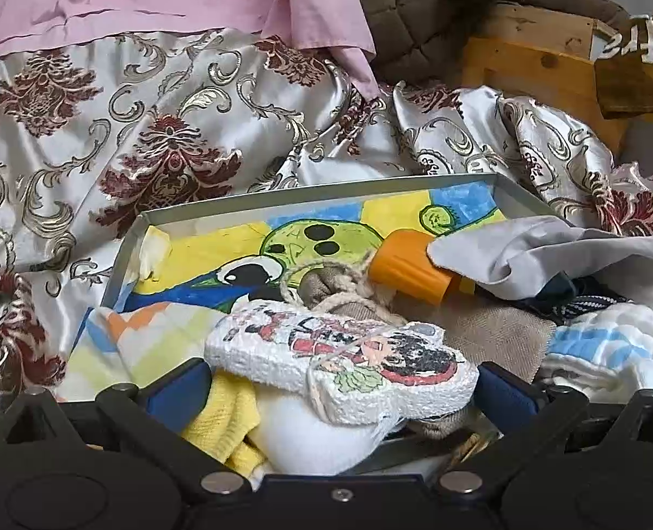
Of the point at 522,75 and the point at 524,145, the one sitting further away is the point at 522,75.
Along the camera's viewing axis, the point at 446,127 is 46.9 cm out.
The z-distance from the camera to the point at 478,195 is 39.2 cm.
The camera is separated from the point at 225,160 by 42.1 cm.
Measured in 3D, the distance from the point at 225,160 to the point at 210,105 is 9.4 cm.
